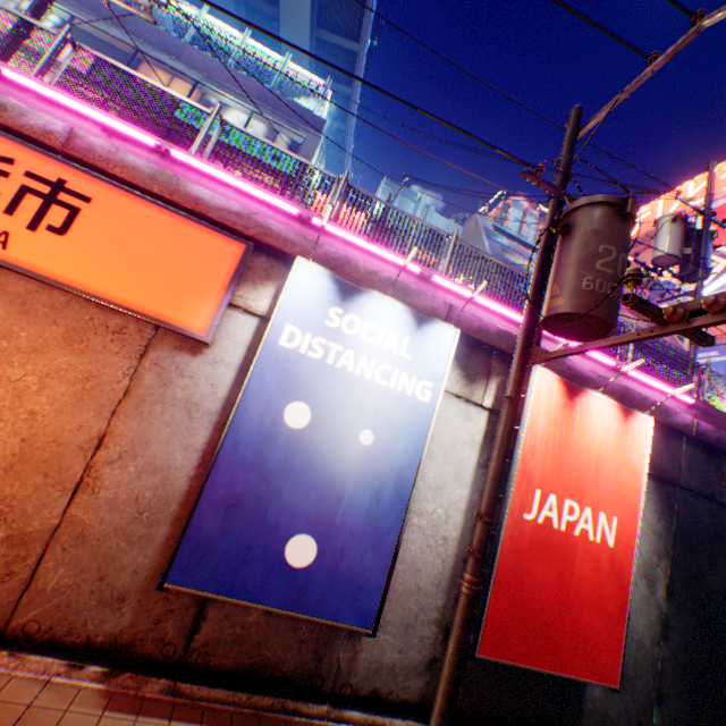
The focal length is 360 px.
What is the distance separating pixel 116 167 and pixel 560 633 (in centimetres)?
934

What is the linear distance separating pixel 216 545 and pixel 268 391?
1.90 meters

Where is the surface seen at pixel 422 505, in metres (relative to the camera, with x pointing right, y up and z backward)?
(0.96, -2.29, -5.83)

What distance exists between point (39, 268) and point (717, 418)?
13350 millimetres

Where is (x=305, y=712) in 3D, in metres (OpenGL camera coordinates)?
(-0.75, -4.60, -4.77)

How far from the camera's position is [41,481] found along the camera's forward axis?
176 inches

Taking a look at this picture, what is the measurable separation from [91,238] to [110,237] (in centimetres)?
23

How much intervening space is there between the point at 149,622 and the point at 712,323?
22.2 feet

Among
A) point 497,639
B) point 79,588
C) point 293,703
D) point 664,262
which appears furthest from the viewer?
point 664,262

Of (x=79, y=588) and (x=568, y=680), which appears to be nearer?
(x=79, y=588)

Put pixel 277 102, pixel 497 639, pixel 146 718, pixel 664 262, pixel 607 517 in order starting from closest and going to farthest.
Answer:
1. pixel 146 718
2. pixel 497 639
3. pixel 607 517
4. pixel 664 262
5. pixel 277 102

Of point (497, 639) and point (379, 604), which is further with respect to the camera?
point (497, 639)

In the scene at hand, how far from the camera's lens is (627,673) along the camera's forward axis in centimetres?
643

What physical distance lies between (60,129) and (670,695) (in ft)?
44.4

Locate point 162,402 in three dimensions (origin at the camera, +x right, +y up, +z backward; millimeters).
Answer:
(-2743, -536, -4973)

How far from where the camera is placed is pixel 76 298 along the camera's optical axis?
16.0 feet

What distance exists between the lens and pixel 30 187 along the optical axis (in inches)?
188

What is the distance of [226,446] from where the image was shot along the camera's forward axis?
4504mm

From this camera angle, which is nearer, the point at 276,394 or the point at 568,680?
the point at 276,394

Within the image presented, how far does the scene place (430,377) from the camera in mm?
5457

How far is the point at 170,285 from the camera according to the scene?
510 cm

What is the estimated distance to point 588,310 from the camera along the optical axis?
4004mm

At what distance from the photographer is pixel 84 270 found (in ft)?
15.8
